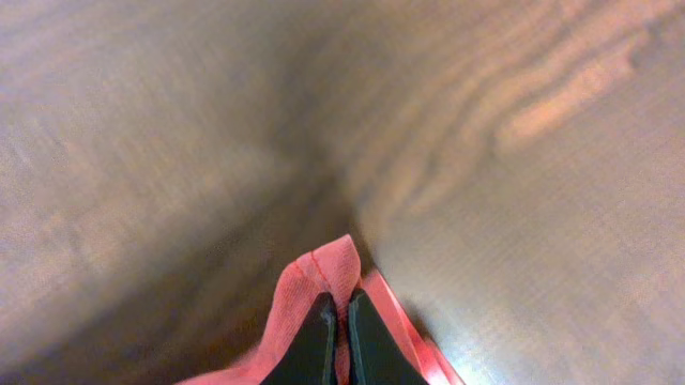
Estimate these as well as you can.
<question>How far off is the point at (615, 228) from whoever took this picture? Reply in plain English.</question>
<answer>Maybe 8.2 inches.</answer>
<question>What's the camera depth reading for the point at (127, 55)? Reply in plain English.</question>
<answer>Roughly 8.7 inches.</answer>
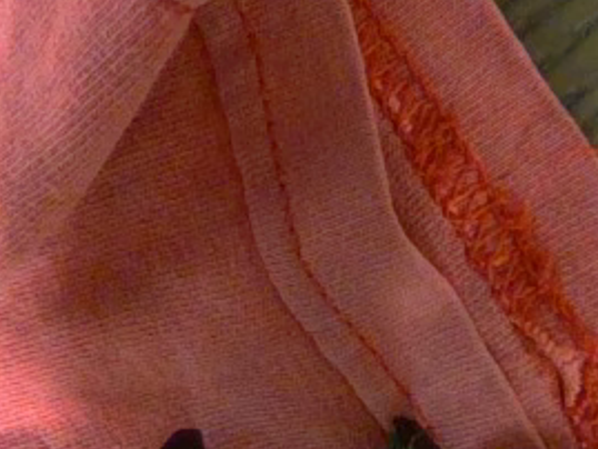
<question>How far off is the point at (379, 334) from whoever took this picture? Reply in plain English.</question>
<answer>Maybe 3.7 inches.</answer>
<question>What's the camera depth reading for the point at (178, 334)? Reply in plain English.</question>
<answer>Roughly 3.8 inches.</answer>
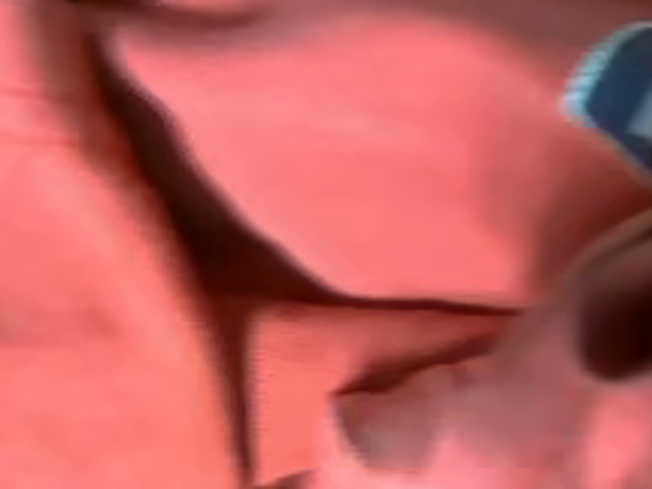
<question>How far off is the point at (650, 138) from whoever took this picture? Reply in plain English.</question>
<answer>Maybe 4.4 inches.</answer>
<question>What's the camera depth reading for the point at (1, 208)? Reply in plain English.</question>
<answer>Roughly 5.6 inches.</answer>
